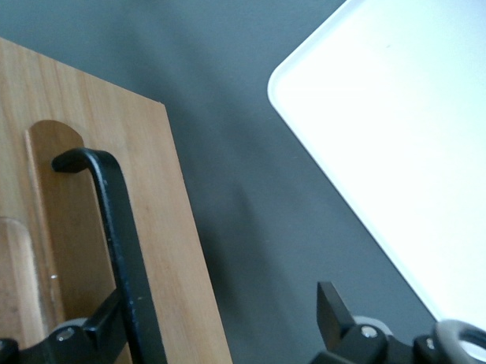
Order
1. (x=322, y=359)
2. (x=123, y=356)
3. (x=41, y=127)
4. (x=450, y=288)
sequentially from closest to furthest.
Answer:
(x=322, y=359) < (x=123, y=356) < (x=41, y=127) < (x=450, y=288)

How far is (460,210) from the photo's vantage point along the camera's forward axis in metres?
0.301

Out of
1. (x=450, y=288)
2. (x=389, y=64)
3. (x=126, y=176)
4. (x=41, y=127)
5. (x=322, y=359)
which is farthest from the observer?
(x=389, y=64)

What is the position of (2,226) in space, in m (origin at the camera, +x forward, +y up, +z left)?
(0.140, -0.021, 0.112)

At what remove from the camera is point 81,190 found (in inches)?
6.51

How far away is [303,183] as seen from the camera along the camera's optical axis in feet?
1.204

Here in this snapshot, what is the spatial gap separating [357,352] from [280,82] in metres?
0.339

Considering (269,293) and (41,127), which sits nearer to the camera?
(41,127)

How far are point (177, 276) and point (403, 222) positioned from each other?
0.243 m

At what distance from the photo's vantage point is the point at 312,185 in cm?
36.2

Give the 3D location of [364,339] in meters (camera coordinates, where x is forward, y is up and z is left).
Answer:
(0.091, -0.048, -0.037)

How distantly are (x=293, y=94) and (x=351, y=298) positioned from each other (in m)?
0.249

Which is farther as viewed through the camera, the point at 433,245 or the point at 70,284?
the point at 433,245

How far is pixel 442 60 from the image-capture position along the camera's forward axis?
0.308m

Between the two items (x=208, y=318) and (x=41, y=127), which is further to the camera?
(x=208, y=318)

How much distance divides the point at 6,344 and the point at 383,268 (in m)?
0.330

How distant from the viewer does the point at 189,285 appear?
0.231m

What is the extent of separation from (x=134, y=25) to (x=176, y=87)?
13.8cm

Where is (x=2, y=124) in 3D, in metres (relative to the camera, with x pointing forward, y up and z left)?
(0.157, 0.030, 0.125)

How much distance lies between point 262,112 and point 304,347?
0.296 meters

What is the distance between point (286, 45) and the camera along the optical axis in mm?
376

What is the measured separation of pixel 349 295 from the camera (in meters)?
0.344

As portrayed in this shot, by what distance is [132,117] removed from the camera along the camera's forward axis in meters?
0.253
